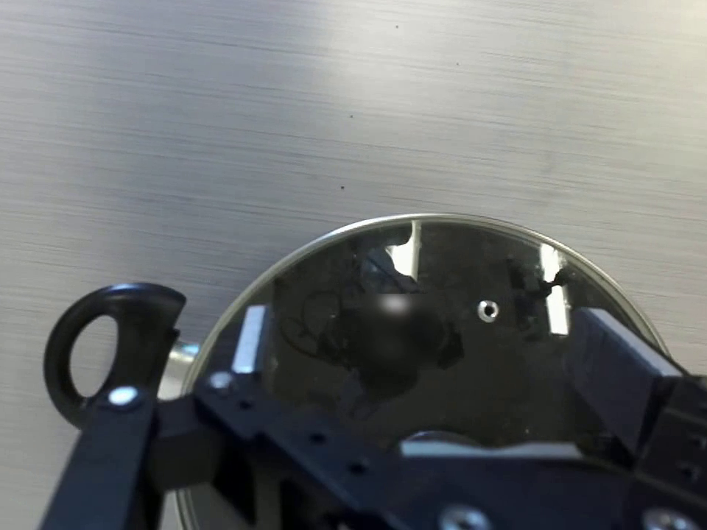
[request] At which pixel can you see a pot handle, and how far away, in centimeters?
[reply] (151,324), 26.3cm
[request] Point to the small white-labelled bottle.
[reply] Not visible
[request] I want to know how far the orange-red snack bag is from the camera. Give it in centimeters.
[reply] Not visible
